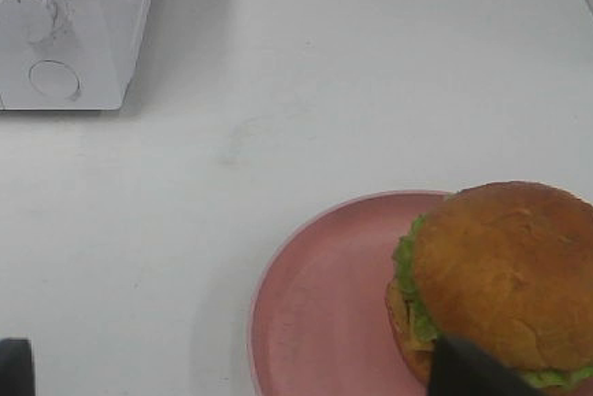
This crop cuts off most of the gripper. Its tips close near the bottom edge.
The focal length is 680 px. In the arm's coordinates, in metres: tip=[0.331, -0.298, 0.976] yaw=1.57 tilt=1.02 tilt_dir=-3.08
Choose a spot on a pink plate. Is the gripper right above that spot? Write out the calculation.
Pink plate: at (318, 359)
Where the gripper would land: below the image
Offset right in the image ≈ 0.031 m
Offset up in the image ≈ 0.118 m
Image right, in the arm's axes = (cos(yaw), sin(yaw)) = (cos(1.57), sin(1.57)) = (0.001, 1.000)
Image up, in the arm's axes = (-sin(yaw), cos(yaw)) = (-1.000, 0.001)
Move = offset right · image right + offset up · image up = 0.031 · (0.001, 1.000) + 0.118 · (-1.000, 0.001) = (-0.118, 0.031) m
Goal = tip + move = (0.331, -0.298) + (-0.118, 0.031) = (0.213, -0.267) m
Length of the move = √((-0.118)² + 0.031²) = 0.122 m
Lined up (within 0.02 m)? 0.122 ≥ 0.02, so no
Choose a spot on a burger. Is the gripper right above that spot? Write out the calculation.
Burger: at (516, 277)
Where the gripper would land: below the image
Offset right in the image ≈ 0.117 m
Offset up in the image ≈ 0.112 m
Image right, in the arm's axes = (cos(yaw), sin(yaw)) = (cos(1.57), sin(1.57)) = (0.001, 1.000)
Image up, in the arm's axes = (-sin(yaw), cos(yaw)) = (-1.000, 0.001)
Move = offset right · image right + offset up · image up = 0.117 · (0.001, 1.000) + 0.112 · (-1.000, 0.001) = (-0.112, 0.117) m
Goal = tip + move = (0.331, -0.298) + (-0.112, 0.117) = (0.219, -0.181) m
Length of the move = √((-0.112)² + 0.117²) = 0.162 m
Lined up (within 0.02 m)? 0.162 ≥ 0.02, so no
